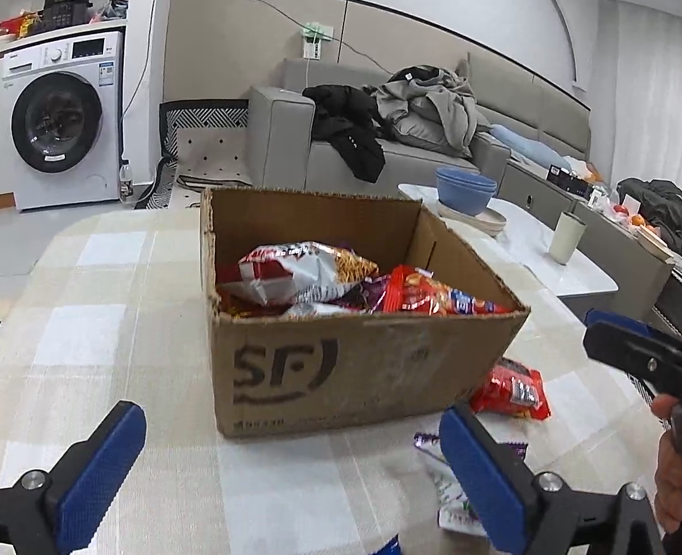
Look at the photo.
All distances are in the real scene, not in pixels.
Operator: What's the length of the vector from point (462,505) to point (479,351)? Tell me briefly.
Robot: The Euclidean distance from point (462,505) to point (479,351) measures 0.11 meters.
Operator: What's the length of the vector from point (119,57) to point (453,90)? Tell me briefly.
Robot: The Euclidean distance from point (119,57) to point (453,90) measures 2.36 meters.
Operator: What's the length of the vector from point (76,185) to point (561,97)? Tell me briefly.
Robot: The Euclidean distance from point (76,185) to point (561,97) measures 5.03 meters.
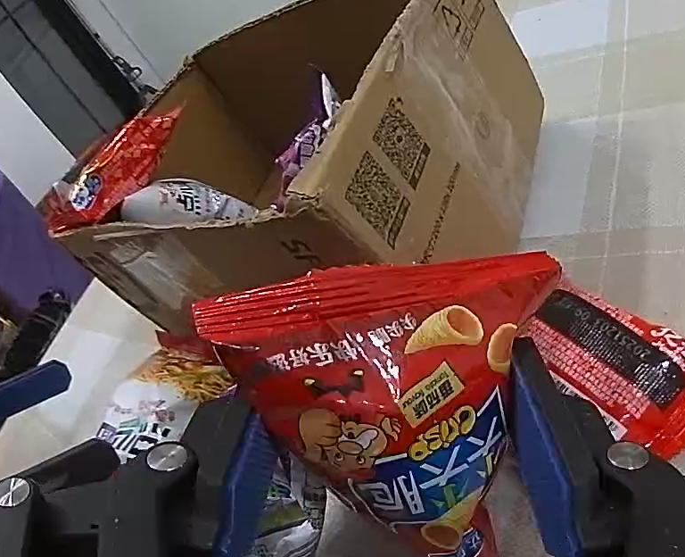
Operator: What's the length of the vector from point (21,276) to point (86,536)? Tell me briefly.
Robot: The Euclidean distance from point (21,276) to point (86,536) measures 1.60 meters.
Operator: What's the length of the vector from point (651,39) to point (664,70)? Tell me briefly.
Robot: The Euclidean distance from point (651,39) to point (664,70) measures 0.04 meters.
Operator: What's the length of the vector from point (295,154) to point (78,12)? Tell me briefly.
Robot: The Euclidean distance from point (295,154) to point (78,12) measures 3.54 meters.
